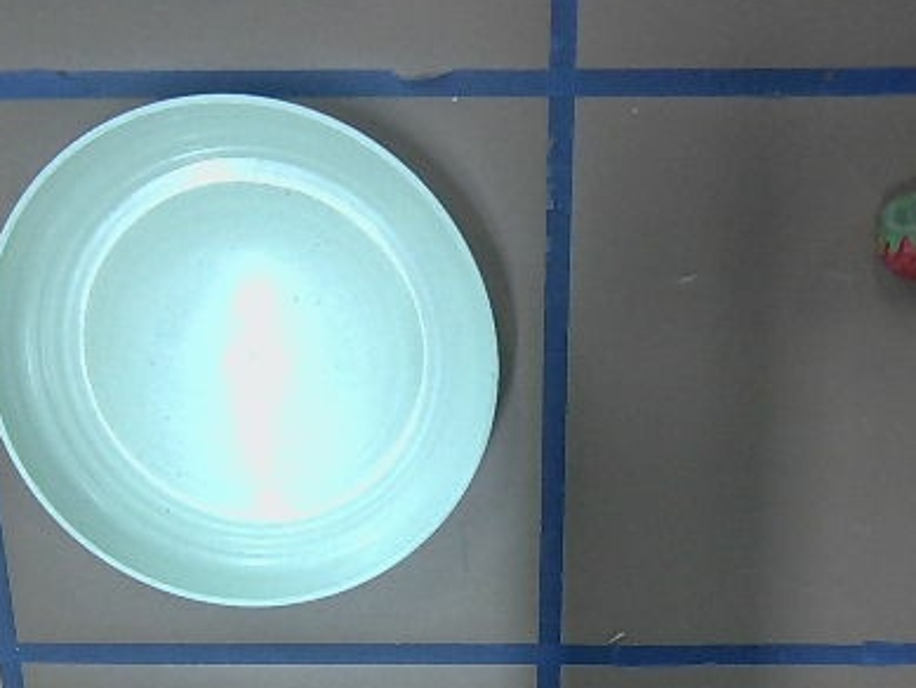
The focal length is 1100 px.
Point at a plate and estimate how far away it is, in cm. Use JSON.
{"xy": [239, 338], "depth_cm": 43.7}
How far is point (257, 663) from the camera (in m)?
0.487
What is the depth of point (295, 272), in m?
0.429
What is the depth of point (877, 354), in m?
0.443
